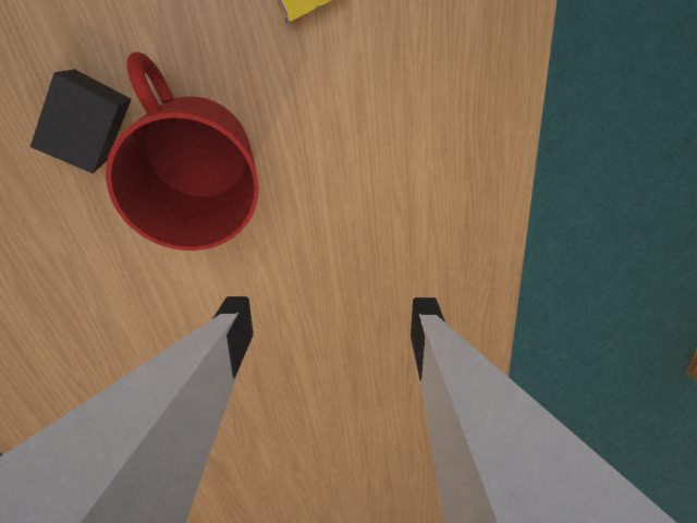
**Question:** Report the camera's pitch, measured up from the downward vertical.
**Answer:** 32°

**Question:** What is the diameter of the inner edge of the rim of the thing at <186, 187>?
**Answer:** 3.6 inches

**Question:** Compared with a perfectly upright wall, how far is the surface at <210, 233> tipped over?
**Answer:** 0°

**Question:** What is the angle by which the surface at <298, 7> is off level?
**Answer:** 28°

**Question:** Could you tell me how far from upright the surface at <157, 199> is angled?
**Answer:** 1°

